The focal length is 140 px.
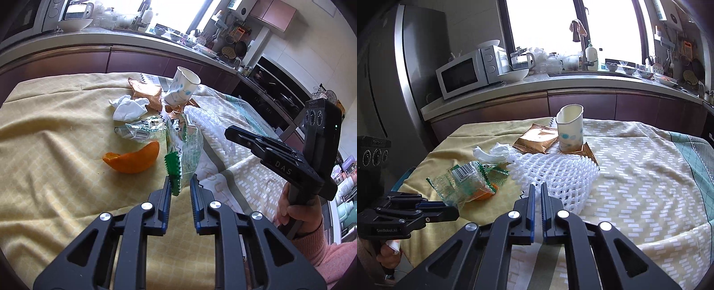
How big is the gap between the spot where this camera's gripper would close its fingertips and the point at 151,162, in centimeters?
4.6

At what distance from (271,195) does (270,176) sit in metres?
0.06

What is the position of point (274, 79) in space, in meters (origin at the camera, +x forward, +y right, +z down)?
(1.268, 1.175, -0.803)

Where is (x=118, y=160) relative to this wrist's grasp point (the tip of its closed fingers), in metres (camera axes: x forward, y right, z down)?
(0.001, -0.062, -0.018)

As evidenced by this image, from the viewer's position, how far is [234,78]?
132.7cm

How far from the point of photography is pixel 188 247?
117 mm

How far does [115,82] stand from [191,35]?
1478 mm

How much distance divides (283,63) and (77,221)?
2.15 m

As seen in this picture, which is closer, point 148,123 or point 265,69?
point 148,123

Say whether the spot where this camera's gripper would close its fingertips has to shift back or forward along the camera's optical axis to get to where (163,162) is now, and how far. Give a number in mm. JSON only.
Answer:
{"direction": "forward", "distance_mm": 53}

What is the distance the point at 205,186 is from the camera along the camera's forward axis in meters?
0.18

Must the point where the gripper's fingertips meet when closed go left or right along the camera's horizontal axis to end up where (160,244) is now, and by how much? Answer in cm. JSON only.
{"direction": "left", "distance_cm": 1.9}

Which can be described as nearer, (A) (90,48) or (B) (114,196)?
(B) (114,196)

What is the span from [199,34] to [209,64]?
0.67 meters

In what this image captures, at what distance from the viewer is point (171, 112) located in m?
0.26

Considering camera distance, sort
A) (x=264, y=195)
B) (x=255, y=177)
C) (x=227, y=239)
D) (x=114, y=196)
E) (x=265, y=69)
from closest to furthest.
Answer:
(x=227, y=239) < (x=114, y=196) < (x=264, y=195) < (x=255, y=177) < (x=265, y=69)

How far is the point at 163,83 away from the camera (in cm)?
34.2

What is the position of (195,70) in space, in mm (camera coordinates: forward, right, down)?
(859, 112, -518)

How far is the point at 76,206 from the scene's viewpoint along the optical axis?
0.10 metres

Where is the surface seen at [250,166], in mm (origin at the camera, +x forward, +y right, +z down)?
(264, 151, 48)

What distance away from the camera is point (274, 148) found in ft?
0.42

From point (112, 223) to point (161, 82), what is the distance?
34.9 centimetres

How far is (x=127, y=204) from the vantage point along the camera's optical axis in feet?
0.41

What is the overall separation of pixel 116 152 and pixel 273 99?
5.147ft

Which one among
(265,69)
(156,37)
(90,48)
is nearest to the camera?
(90,48)

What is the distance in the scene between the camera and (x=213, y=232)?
6.4 cm

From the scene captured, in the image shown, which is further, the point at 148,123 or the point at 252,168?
the point at 252,168
